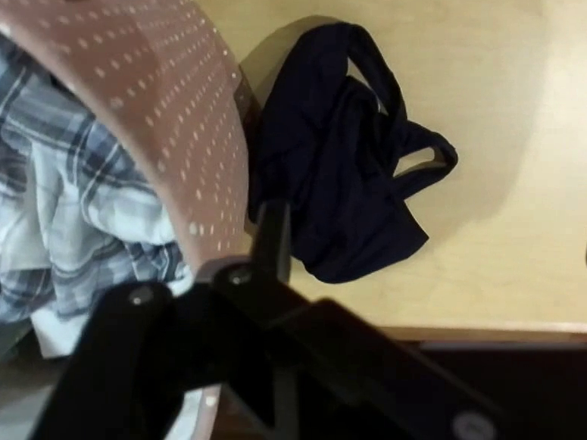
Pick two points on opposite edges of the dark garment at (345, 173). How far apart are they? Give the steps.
Real span ≈ 25.4 cm
Edges: (276, 81), (407, 256)
Span in the image = sqrt((407 - 276)^2 + (256 - 81)^2) = 219 px
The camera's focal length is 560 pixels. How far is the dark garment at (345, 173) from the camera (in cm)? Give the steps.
Distance from the camera = focal length * real span / span in the image = 560 * 25.4 / 219 = 64.9 cm
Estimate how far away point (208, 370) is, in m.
0.115
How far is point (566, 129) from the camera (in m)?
0.726
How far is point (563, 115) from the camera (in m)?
0.719
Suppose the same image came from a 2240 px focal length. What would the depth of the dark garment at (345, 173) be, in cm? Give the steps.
Distance from the camera = focal length * real span / span in the image = 2240 * 25.4 / 219 = 259.8 cm
